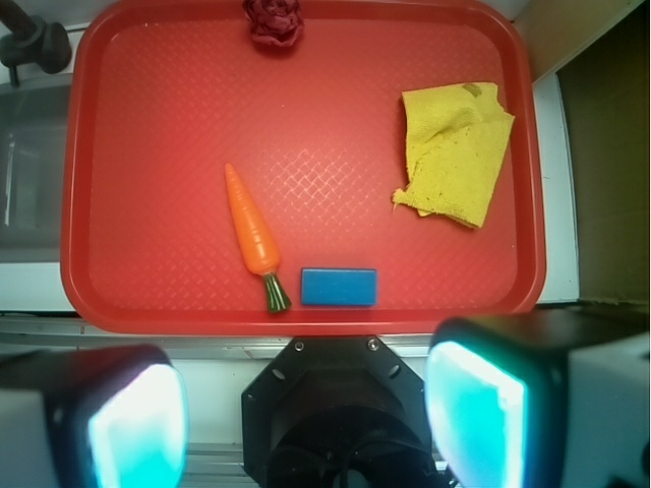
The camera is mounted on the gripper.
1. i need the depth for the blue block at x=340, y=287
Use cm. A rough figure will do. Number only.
27
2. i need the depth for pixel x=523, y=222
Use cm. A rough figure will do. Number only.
29
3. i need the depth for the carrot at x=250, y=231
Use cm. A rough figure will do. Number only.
27
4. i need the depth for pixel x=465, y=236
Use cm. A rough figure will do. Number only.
29
